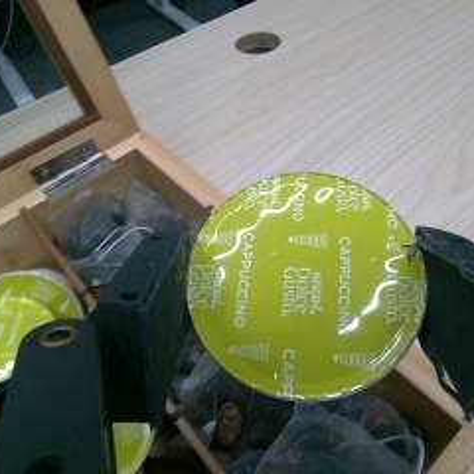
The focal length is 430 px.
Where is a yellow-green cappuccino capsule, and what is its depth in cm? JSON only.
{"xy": [305, 287], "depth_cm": 8.4}
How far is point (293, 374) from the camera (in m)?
0.079
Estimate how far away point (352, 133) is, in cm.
35.5
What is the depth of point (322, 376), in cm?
7.9
